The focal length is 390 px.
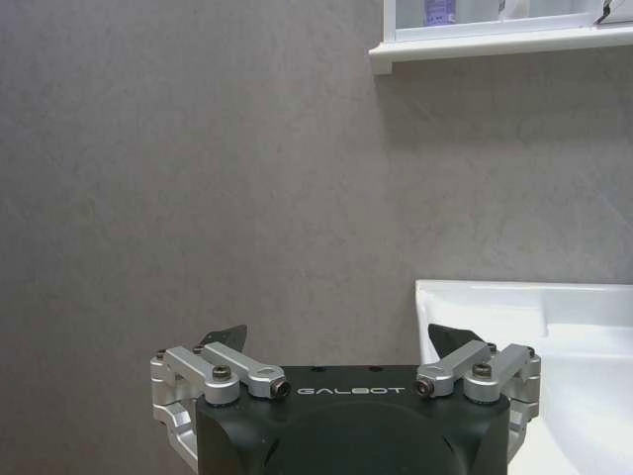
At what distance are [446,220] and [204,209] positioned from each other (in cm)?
14.9

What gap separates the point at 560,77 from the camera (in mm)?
197

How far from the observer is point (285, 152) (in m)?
0.23

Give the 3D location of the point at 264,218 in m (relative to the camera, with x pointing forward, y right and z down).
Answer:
(0.241, -0.034, -0.015)

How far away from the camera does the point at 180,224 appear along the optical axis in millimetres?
253

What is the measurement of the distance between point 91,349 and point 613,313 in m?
0.34

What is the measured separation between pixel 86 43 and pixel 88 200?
0.328 ft

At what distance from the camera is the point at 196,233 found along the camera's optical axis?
0.828 ft

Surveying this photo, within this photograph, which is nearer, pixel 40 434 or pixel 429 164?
pixel 429 164

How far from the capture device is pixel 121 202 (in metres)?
0.26

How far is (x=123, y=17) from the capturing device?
23.3 centimetres

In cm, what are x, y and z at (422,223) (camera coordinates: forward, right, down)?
(22.5, 6.0, -1.1)

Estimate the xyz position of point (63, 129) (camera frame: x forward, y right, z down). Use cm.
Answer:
(25.7, -17.1, -7.6)

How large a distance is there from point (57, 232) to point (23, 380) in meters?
0.13

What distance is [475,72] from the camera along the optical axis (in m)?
0.20

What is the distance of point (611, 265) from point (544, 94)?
10.0 cm

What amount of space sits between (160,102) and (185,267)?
106mm

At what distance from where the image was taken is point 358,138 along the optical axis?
22.1 cm

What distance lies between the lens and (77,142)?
25.7cm

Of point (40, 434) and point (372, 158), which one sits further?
point (40, 434)
